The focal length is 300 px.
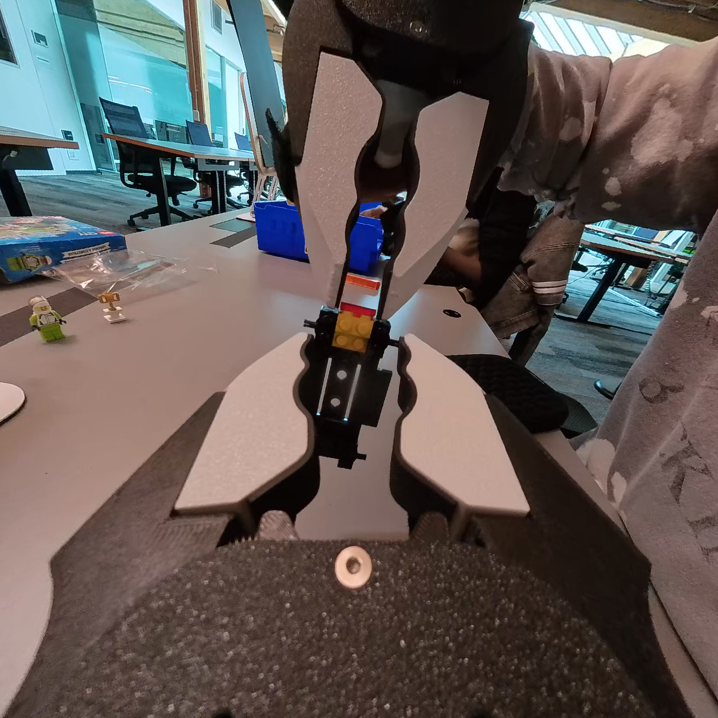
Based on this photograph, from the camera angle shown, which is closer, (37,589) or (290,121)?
(290,121)

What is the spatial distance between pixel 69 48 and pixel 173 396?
22.727 feet

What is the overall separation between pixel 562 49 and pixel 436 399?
7.10 metres

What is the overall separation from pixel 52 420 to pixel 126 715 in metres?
0.28

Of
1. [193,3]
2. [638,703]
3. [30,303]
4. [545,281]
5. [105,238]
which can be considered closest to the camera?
[638,703]

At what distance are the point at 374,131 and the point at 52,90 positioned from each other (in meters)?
6.74

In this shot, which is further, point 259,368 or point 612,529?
point 259,368

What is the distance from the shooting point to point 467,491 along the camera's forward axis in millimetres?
65

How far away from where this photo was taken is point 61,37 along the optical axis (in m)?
4.08

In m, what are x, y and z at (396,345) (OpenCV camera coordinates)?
(0.018, -0.006, 0.144)

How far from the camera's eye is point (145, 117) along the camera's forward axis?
15.527ft

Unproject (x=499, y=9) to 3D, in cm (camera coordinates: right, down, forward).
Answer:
(5.2, -12.8, 11.1)

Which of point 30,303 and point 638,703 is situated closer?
point 638,703

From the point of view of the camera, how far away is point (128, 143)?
241.0cm

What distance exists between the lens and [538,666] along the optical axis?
0.04 m

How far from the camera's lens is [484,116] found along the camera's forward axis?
0.12 metres

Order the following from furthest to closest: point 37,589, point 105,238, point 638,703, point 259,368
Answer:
point 105,238 → point 37,589 → point 259,368 → point 638,703

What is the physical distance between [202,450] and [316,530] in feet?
0.50

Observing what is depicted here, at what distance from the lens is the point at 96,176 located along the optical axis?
186.35 inches

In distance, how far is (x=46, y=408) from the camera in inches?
9.25

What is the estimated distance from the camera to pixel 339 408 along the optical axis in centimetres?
14.6

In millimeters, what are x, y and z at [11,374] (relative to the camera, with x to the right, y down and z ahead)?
(-295, 13, 257)

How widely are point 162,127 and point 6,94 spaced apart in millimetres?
1703
